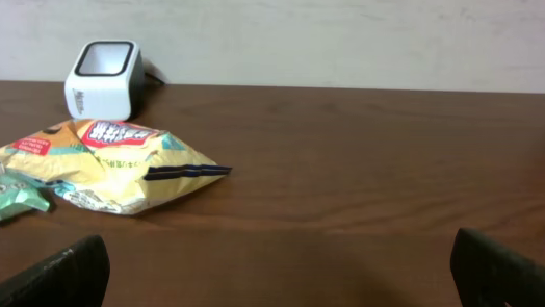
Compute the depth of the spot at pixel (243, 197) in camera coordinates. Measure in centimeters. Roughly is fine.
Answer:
36
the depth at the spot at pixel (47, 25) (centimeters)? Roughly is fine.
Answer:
56
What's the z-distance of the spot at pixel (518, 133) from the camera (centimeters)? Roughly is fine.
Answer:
48
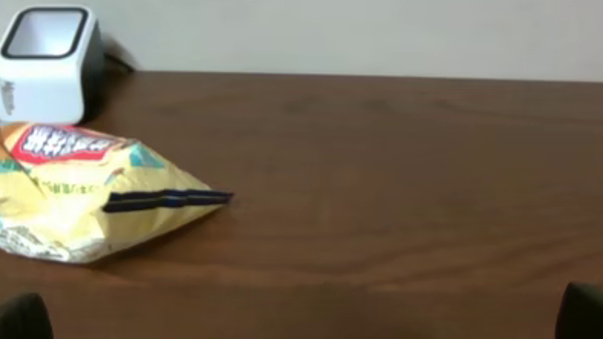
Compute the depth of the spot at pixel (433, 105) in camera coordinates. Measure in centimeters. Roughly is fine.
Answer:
55
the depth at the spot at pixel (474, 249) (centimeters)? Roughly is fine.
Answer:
36
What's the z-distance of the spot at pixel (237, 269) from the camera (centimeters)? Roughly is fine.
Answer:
34
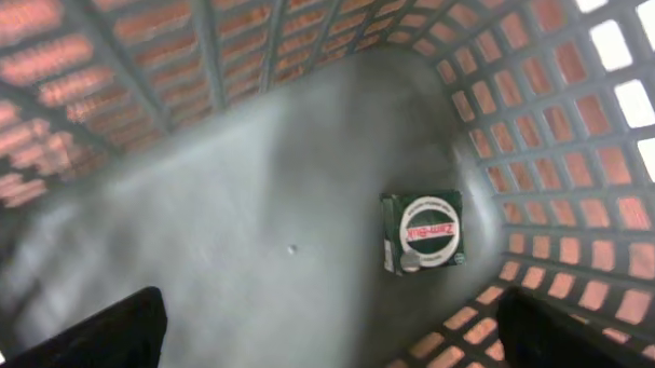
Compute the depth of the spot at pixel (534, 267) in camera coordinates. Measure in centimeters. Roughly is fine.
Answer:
28
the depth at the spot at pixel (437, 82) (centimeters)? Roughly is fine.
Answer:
30
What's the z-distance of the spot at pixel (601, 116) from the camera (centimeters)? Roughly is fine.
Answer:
21
